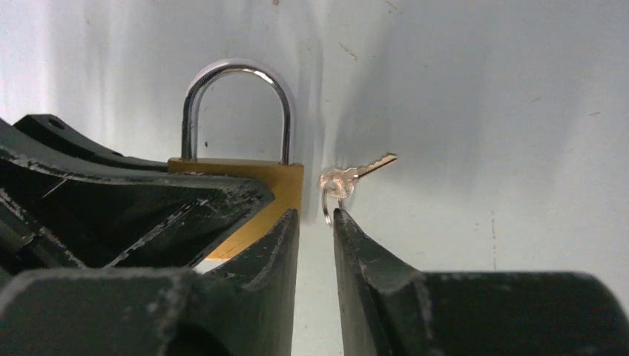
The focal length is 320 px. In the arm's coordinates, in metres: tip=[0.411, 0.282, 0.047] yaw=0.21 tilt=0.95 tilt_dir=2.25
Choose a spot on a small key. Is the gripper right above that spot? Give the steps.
Small key: at (358, 174)
Going straight down, the gripper lands at: (344, 207)
Error right in the image ≈ 0.008 m
Error up in the image ≈ 0.018 m
Image right, in the arm's axes = (cos(yaw), sin(yaw)) = (cos(0.21), sin(0.21)) = (0.978, 0.208)
Image up, in the arm's axes = (-sin(yaw), cos(yaw)) = (-0.208, 0.978)
Move = error right × image right + error up × image up = 0.008 × (0.978, 0.208) + 0.018 × (-0.208, 0.978) = (0.004, 0.019) m
Target = tip + move = (0.411, 0.282) + (0.004, 0.019) = (0.415, 0.301) m
Length of the move = √(0.004² + 0.019²) = 0.019 m
Lined up (within 0.02 m)? 0.019 < 0.02, so yes
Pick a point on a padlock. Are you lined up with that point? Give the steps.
Padlock: at (285, 182)
Going straight down, the gripper lands at: (344, 207)
Error right in the image ≈ -0.021 m
Error up in the image ≈ 0.015 m
Image right, in the arm's axes = (cos(yaw), sin(yaw)) = (cos(0.21), sin(0.21)) = (0.978, 0.208)
Image up, in the arm's axes = (-sin(yaw), cos(yaw)) = (-0.208, 0.978)
Move = error right × image right + error up × image up = -0.021 × (0.978, 0.208) + 0.015 × (-0.208, 0.978) = (-0.024, 0.010) m
Target = tip + move = (0.411, 0.282) + (-0.024, 0.010) = (0.387, 0.292) m
Length of the move = √((-0.024)² + 0.010²) = 0.026 m
Lined up (within 0.02 m)? 0.026 ≥ 0.02, so no
